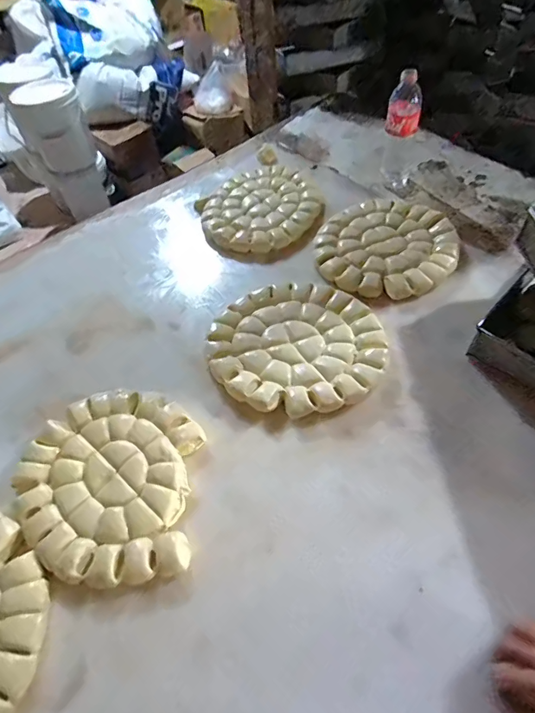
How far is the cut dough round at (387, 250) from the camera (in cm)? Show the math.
Edges: (314, 250), (460, 250)
Physical size ~ 28.8 cm
Apparent size = 460 - 314 = 146 px
Focal length ~ 420 px
Distance = focal length * physical size / apparent size = 420 * 28.8 / 146 = 82.8 cm
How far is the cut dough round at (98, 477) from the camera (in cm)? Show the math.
Edges: (109, 391), (109, 588)
Physical size ~ 27.7 cm
Apparent size = 588 - 391 = 197 px
Distance = focal length * physical size / apparent size = 420 * 27.7 / 197 = 59.1 cm
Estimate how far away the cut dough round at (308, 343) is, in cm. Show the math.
Edges: (205, 349), (388, 349)
Physical size ~ 30.7 cm
Apparent size = 388 - 205 = 183 px
Distance = focal length * physical size / apparent size = 420 * 30.7 / 183 = 70.5 cm
